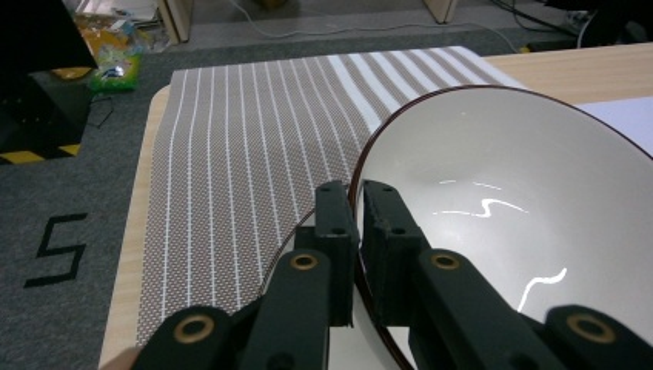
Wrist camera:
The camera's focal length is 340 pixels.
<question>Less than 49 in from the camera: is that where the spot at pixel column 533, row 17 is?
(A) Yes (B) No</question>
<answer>B</answer>
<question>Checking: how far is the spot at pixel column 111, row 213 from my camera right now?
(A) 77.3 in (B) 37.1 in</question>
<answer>B</answer>
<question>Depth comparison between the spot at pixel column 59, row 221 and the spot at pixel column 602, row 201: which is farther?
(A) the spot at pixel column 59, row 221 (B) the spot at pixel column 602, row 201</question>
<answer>A</answer>
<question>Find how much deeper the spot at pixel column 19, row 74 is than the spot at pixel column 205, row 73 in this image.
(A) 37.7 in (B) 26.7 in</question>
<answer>B</answer>
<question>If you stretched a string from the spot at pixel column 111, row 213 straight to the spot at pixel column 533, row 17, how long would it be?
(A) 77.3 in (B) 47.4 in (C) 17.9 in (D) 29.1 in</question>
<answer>A</answer>
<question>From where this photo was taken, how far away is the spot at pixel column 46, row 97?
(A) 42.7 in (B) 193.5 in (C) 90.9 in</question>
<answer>A</answer>
